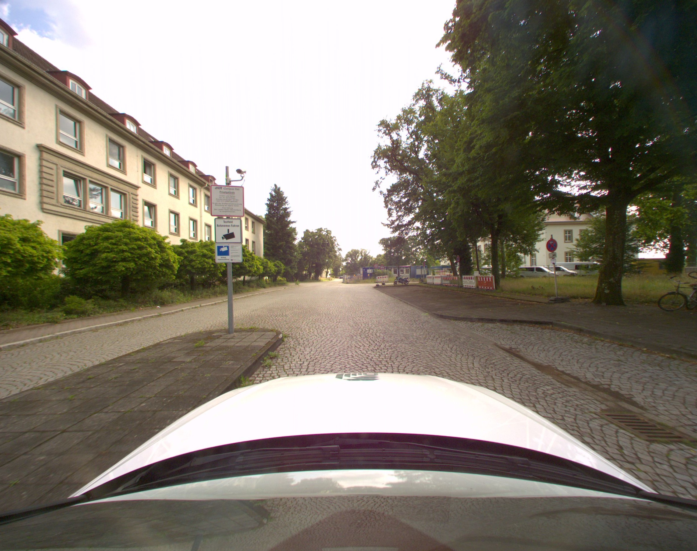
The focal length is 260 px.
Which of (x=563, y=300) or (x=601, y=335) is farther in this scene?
(x=563, y=300)

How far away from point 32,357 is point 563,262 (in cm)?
4859

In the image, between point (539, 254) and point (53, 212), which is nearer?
point (53, 212)

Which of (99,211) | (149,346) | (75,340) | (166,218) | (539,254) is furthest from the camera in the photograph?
(539,254)

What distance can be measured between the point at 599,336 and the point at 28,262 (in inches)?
643

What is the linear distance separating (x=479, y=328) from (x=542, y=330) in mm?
1522

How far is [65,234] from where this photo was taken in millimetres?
14869

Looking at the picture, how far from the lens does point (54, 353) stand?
584cm

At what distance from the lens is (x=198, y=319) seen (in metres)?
9.93

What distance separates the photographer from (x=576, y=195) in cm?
1043

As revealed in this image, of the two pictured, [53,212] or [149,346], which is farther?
[53,212]

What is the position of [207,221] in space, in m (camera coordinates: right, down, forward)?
(-16.88, -5.96, 30.17)

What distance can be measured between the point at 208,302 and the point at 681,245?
42.4 m

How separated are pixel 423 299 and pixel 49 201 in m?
21.4

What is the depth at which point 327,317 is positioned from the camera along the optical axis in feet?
31.3

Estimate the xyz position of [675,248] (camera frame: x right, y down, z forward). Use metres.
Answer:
(33.82, -2.64, 27.38)

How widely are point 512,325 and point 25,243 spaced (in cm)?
1570

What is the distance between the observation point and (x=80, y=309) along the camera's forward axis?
1045cm

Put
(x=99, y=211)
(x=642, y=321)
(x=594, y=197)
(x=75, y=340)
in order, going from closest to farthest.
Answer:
(x=642, y=321), (x=75, y=340), (x=594, y=197), (x=99, y=211)

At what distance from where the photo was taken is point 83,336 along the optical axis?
26.8 feet

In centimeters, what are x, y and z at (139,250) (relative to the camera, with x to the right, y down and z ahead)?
(-1055, -116, 1288)

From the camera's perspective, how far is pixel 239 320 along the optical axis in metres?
8.98

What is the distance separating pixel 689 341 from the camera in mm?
4914
